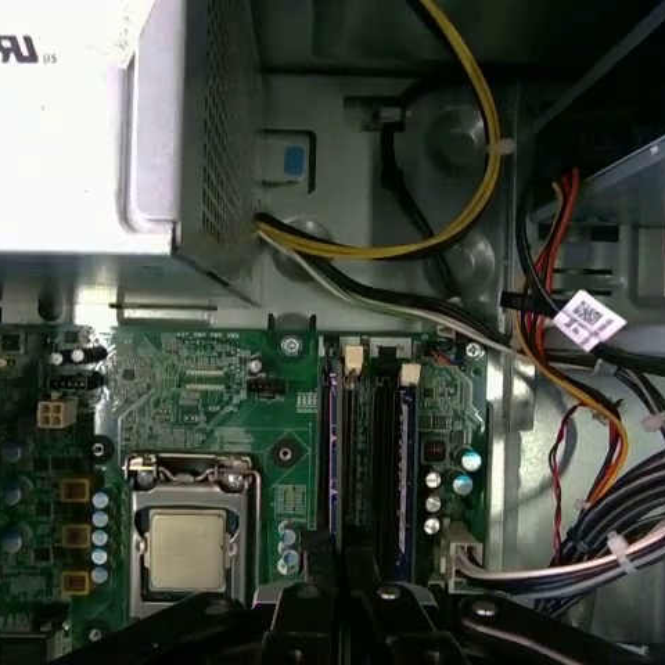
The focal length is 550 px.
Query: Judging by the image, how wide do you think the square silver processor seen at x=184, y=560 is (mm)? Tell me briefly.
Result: Side to side, the width of the square silver processor seen at x=184, y=560 is about 30mm.
